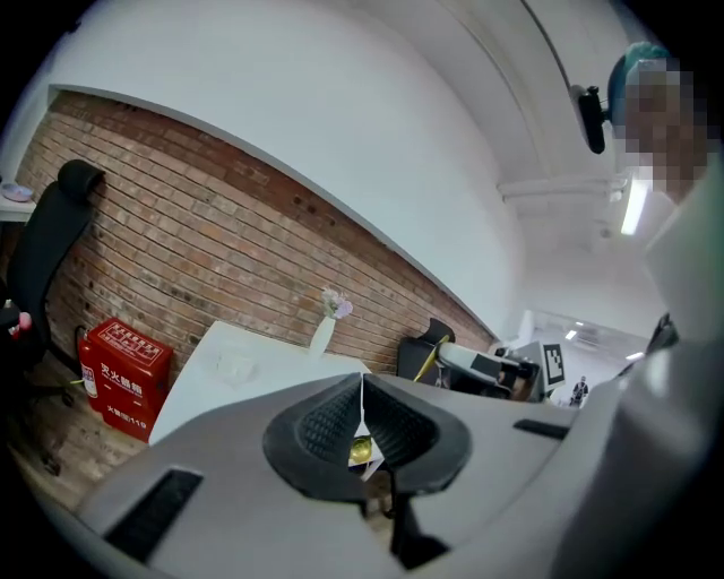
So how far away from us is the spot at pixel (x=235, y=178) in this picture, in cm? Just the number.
55.7
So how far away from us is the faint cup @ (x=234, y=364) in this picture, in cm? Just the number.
38.3
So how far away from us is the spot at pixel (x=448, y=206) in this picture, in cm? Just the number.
103.2
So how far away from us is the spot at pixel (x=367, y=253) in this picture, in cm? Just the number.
94.2
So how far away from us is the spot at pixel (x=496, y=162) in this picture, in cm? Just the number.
140.0
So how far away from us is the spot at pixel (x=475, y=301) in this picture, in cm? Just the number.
145.5
